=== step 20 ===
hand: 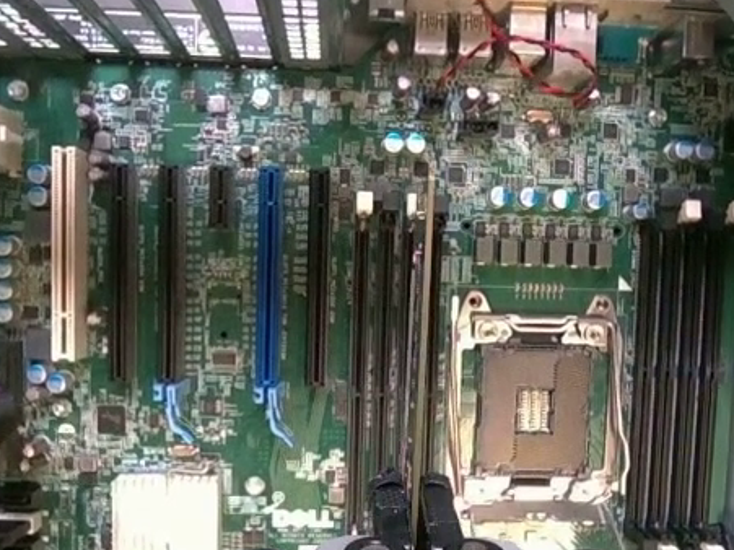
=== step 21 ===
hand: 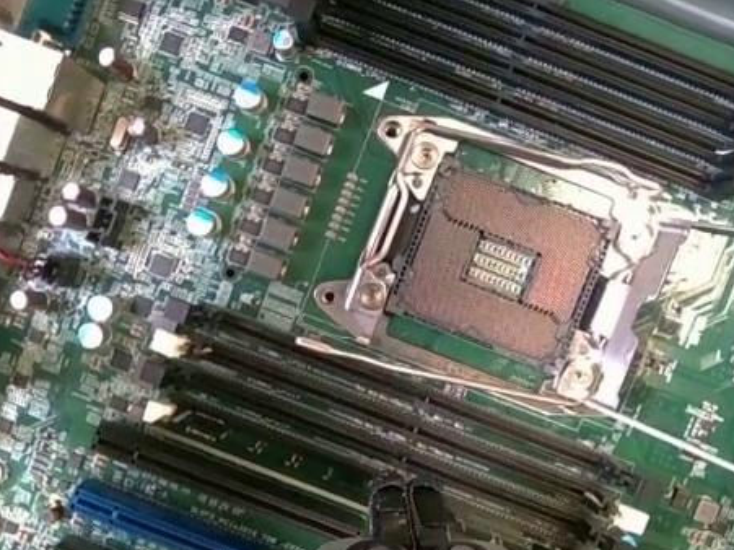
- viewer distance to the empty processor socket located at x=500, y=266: 0.202 m
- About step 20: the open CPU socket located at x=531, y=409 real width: 0.076 m
